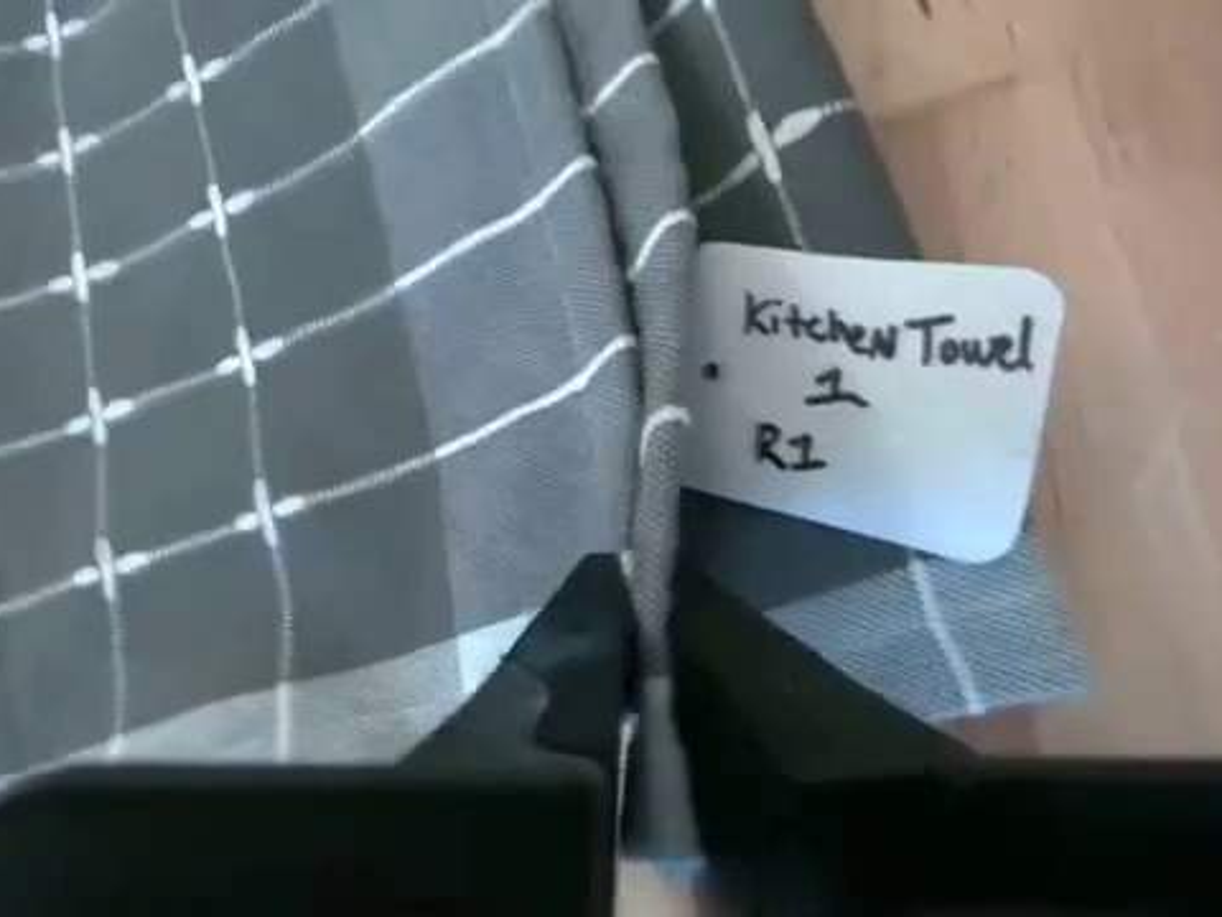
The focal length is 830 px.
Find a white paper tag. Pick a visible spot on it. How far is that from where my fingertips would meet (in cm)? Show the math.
Where the fingertips would meet: at (635, 602), depth ≈ 10.9 cm
White paper tag: at (866, 398), depth ≈ 11.0 cm
Ahead = object depth − fingertip depth = 11.0 − 10.9 = 0.1 cm
Right of the fingertips ≈ 3.1 cm
Down from the fingertips ≈ -2.7 cm
Straight-line distance = √(ahead² + right² + down²) = √(0.1² + 3.1² + (-2.7)²) = 4.1 cm
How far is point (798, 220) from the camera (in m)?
0.120
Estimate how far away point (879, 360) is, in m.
0.110
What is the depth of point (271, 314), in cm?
15.5
